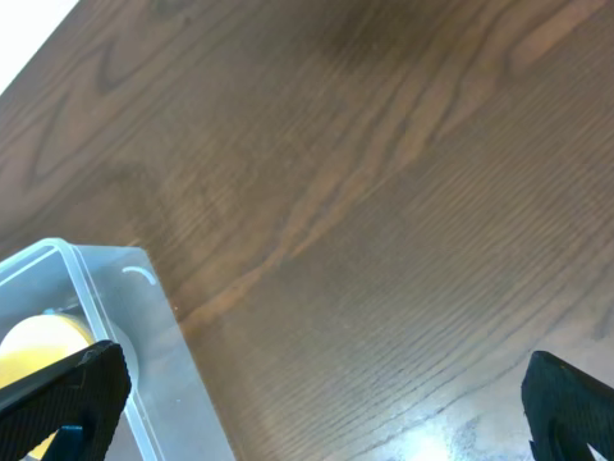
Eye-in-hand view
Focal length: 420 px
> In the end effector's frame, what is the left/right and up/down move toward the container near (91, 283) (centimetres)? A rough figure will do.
Shift 17 cm to the left and 9 cm down.
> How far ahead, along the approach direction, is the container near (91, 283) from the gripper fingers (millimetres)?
187 mm ahead.
